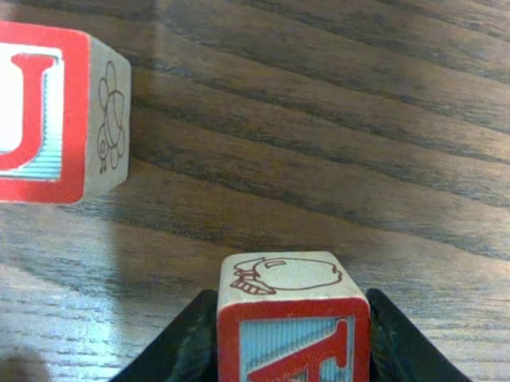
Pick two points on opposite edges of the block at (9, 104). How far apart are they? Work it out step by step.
Physical size ≈ 3.0 cm
Opposite edges: (6, 200), (13, 22)
Size in pixels = √((13 - 6)² + (200 - 22)²) = 178 px
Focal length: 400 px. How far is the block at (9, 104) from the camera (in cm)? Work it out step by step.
Distance from the camera = focal length × physical size / size in pixels = 400 × 3.0 / 178 = 6.7 cm
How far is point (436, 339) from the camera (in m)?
0.116
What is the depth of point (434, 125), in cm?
10.9
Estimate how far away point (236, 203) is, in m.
0.104
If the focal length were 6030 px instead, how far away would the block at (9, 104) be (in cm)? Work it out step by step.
Distance from the camera = focal length × physical size / size in pixels = 6030 × 3.0 / 178 = 101.6 cm
